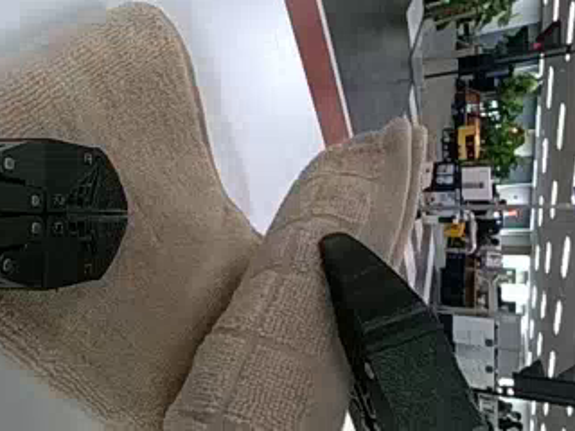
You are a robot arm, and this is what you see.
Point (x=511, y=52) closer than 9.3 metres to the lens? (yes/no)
Yes

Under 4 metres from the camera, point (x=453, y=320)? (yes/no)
No

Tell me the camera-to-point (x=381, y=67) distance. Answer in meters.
Approximately 4.48 metres

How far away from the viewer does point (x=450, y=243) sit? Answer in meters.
Approximately 9.11 metres

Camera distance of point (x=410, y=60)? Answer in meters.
Approximately 6.21 metres

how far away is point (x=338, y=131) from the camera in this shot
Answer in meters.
Approximately 3.09 metres

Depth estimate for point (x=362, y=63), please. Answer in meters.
Approximately 3.73 metres

